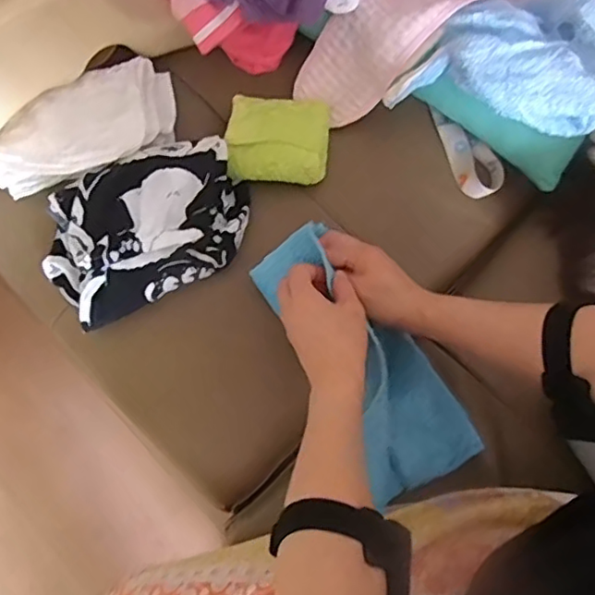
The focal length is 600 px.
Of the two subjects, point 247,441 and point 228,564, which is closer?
point 228,564

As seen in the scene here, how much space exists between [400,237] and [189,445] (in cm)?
31.1

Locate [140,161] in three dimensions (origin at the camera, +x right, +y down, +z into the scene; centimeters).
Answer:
(-14.6, -12.7, 55.7)

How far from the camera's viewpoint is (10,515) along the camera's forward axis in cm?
92.2

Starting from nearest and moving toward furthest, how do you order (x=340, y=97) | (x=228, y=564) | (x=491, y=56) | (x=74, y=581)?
(x=228, y=564), (x=491, y=56), (x=340, y=97), (x=74, y=581)

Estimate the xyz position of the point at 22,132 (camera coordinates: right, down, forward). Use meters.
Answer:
(-0.277, -0.166, 0.602)

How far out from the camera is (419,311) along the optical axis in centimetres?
51.2

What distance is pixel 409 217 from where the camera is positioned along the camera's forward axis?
2.132 feet

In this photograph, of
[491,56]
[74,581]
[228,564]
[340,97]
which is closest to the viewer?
[228,564]

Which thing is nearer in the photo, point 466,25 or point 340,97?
point 466,25

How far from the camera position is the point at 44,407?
0.975m

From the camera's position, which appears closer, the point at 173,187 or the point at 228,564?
the point at 228,564

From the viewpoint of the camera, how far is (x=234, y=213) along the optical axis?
0.583 m

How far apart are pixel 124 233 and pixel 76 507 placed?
584mm

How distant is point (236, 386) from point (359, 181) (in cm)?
25.3

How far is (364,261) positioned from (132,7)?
36.6cm

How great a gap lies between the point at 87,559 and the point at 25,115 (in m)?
0.667

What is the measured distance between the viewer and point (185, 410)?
0.588m

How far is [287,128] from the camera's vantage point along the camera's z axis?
1.909 ft

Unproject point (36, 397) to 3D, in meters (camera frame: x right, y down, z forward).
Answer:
(-0.428, 0.164, 0.981)

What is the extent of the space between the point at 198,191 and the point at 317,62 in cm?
19.7

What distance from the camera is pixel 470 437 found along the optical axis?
0.557 m

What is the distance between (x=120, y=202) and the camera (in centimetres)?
55.3
